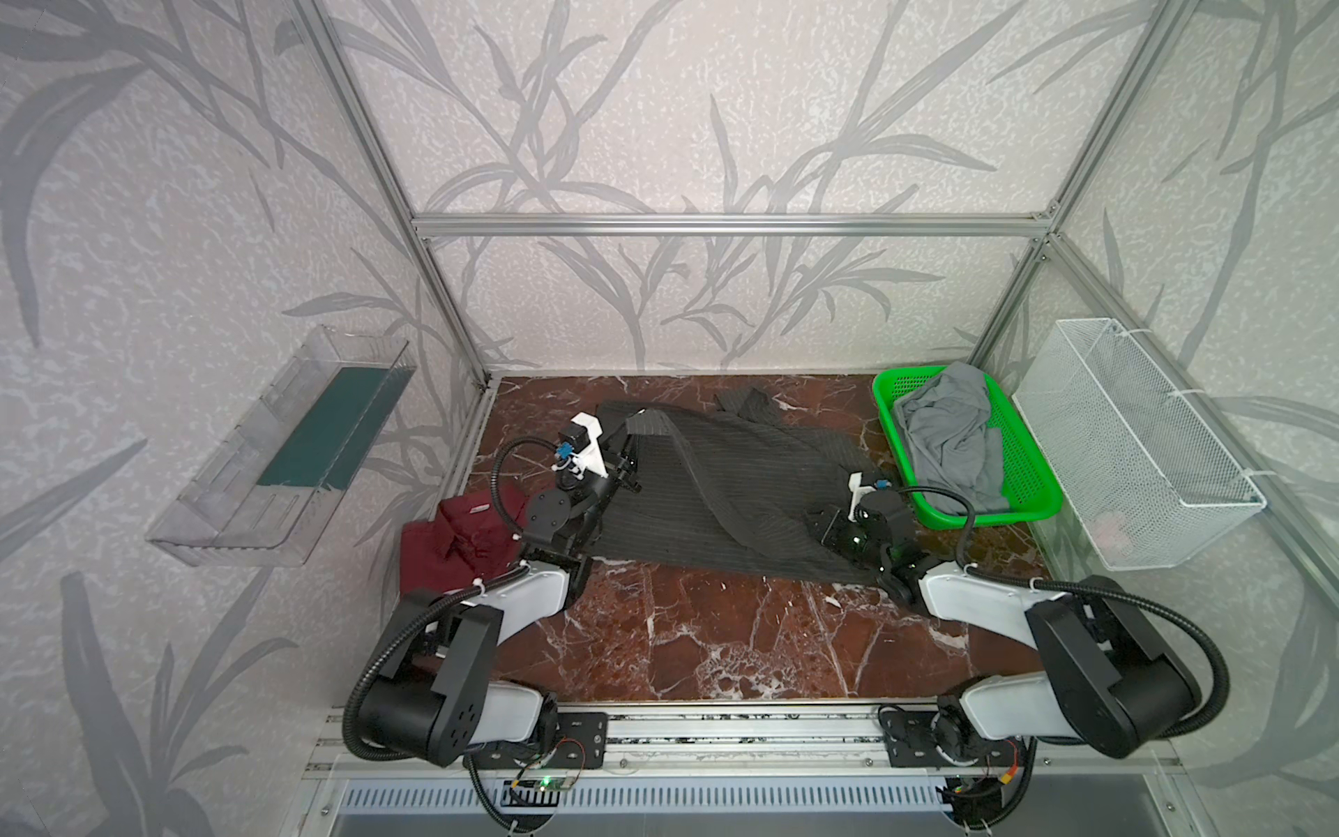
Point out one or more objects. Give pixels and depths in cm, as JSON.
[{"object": "aluminium cage frame", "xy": [422, 230], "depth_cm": 96.5}]
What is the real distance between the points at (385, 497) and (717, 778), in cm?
73.2
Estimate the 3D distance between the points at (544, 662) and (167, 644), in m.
0.45
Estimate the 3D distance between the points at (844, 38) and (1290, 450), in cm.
79.0
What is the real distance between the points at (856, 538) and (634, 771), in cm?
46.7
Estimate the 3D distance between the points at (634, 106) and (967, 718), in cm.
101.0
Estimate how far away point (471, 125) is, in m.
0.85
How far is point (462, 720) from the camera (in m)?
0.44
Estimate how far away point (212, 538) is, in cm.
60.2
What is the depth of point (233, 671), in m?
0.63
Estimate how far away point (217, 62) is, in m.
0.61
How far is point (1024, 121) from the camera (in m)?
0.85
